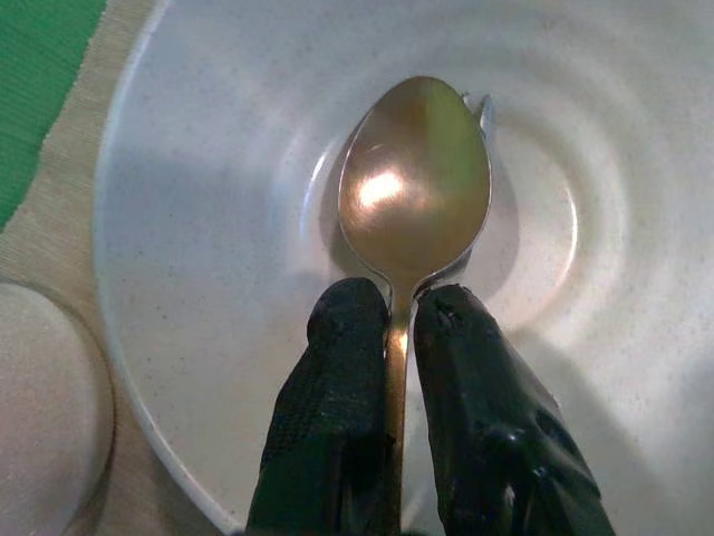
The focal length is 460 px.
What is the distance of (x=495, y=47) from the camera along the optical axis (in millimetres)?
119

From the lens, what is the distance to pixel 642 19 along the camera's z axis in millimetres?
102

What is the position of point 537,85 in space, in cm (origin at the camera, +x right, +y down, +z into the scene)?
(4.7, -4.9, 11.9)

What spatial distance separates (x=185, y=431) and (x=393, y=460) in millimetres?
57

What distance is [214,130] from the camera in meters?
0.127

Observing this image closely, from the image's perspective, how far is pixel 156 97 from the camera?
116mm

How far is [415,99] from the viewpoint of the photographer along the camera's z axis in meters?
0.122

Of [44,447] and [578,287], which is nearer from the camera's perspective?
[578,287]

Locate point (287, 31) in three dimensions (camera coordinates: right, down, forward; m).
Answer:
(-0.019, -0.064, 0.122)

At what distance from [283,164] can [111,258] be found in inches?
2.16

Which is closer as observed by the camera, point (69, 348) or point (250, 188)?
point (250, 188)

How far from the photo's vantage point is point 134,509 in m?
0.181

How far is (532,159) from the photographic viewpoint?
125 millimetres

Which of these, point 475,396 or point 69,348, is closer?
point 475,396

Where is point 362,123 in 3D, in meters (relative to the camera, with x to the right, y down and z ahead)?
(0.001, -0.041, 0.128)

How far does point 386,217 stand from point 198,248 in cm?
5.4

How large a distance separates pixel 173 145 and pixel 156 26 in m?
0.029

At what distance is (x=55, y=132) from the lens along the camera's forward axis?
0.667 ft

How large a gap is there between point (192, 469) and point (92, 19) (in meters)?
0.200

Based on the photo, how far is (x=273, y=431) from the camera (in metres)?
0.063

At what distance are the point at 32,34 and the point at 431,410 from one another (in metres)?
0.217

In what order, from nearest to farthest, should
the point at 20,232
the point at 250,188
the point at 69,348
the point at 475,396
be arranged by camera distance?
1. the point at 475,396
2. the point at 250,188
3. the point at 69,348
4. the point at 20,232

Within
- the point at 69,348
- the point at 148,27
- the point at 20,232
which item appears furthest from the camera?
the point at 20,232
